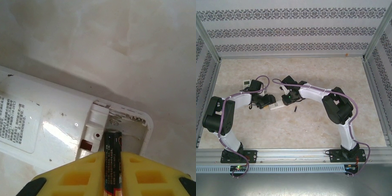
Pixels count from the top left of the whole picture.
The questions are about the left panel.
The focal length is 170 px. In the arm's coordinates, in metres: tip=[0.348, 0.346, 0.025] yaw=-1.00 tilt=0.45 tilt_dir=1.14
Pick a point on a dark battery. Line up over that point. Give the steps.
Dark battery: at (113, 146)
Where the gripper would land: (114, 158)
Error right in the picture ≈ -0.002 m
Error up in the picture ≈ 0.007 m
Picture right, in the arm's axes = (cos(yaw), sin(yaw)) = (cos(-1.00), sin(-1.00)) = (0.540, -0.841)
Picture up, in the arm's axes = (-sin(yaw), cos(yaw)) = (0.841, 0.540)
Move = error right × picture right + error up × picture up = -0.002 × (0.540, -0.841) + 0.007 × (0.841, 0.540) = (0.005, 0.005) m
Target = tip + move = (0.348, 0.346) + (0.005, 0.005) = (0.353, 0.351) m
Distance to move = √(0.005² + 0.005²) = 0.007 m
Lined up before moving (within 0.02 m)? 0.007 < 0.02, so yes
